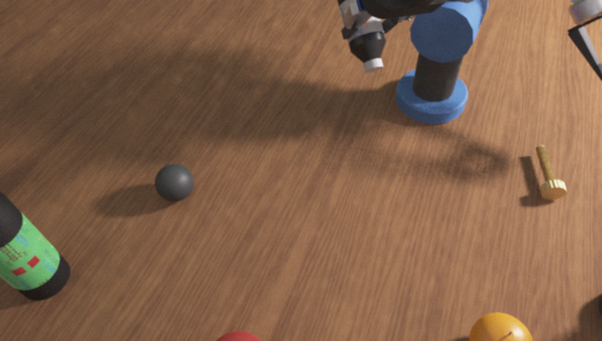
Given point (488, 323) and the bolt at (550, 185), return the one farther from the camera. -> The bolt at (550, 185), it's more distant.
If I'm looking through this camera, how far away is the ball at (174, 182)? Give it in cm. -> It's about 76.8 cm away.
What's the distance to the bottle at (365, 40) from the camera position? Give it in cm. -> That's 71.8 cm.
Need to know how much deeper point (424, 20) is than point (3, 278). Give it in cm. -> Roughly 11.2 cm farther from the camera.
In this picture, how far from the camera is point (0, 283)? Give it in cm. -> It's roughly 72.9 cm from the lens.
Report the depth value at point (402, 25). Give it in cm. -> I'd estimate 112.6 cm.
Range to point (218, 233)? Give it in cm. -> Roughly 77.1 cm.
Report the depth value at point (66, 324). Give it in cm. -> 68.2 cm.
